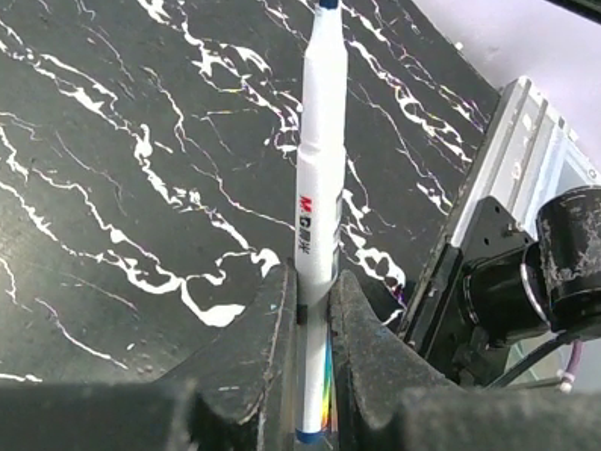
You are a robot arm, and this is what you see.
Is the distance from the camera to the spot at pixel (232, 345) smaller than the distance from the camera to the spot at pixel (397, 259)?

Yes.

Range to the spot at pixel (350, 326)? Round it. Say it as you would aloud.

Eleven centimetres.

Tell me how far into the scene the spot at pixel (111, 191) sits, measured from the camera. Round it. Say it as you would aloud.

Thirty-two centimetres.

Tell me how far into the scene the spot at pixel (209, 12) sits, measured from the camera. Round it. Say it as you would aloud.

Forty centimetres.

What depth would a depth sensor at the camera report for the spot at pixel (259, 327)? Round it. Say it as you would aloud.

Ten centimetres.

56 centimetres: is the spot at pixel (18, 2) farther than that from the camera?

No.

